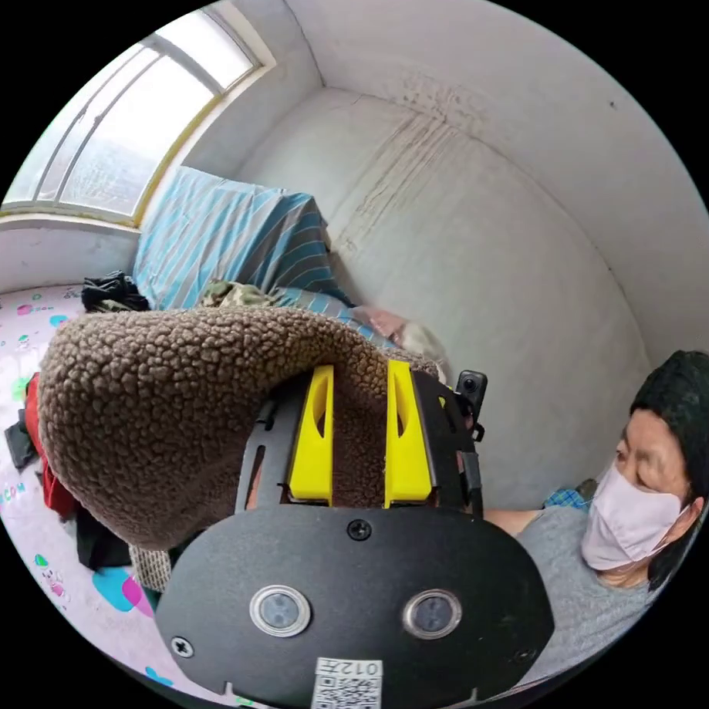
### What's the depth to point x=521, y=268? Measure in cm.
127.5 cm from the camera.

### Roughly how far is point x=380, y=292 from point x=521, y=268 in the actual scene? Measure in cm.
Roughly 110.8 cm.

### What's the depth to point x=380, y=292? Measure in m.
Its depth is about 1.457 m.

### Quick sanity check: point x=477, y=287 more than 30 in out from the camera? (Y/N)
Y

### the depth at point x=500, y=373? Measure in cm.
Approximately 140.3 cm.

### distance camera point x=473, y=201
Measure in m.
It's roughly 1.258 m from the lens.

